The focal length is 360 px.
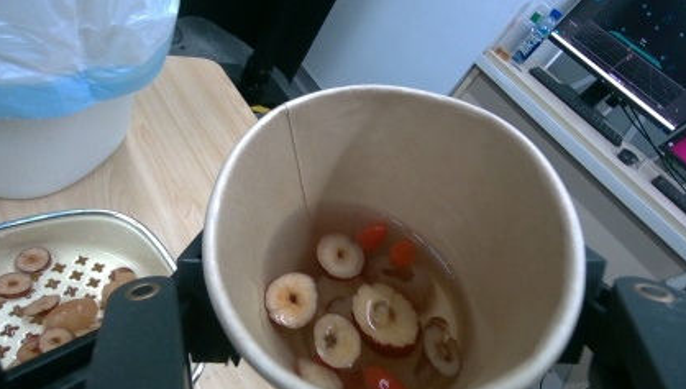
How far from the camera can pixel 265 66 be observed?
1622 mm

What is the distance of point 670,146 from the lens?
1337 millimetres

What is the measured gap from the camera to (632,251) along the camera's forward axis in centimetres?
109.1

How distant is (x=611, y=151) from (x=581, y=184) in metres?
0.176

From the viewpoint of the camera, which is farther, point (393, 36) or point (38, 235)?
point (393, 36)

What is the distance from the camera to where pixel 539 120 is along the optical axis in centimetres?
117.4

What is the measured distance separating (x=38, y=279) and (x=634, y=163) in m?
1.519

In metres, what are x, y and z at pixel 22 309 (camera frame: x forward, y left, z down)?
(0.200, 0.182, 0.065)

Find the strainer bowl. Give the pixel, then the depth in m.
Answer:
[86, 233], 0.234 m

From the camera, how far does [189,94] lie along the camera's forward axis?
1.813 ft

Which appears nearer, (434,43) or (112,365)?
(112,365)

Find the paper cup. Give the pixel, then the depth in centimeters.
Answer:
(488, 187), 9.4 centimeters

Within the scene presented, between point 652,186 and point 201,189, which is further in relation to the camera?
point 652,186

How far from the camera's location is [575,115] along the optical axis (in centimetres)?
129.6

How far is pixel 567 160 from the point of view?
116.0 centimetres

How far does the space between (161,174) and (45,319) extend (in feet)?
0.849

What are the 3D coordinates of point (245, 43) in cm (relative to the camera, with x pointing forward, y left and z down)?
(173.3, 47.7, -73.7)

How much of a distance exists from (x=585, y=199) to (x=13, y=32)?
1360mm

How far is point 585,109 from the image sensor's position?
1.361 meters
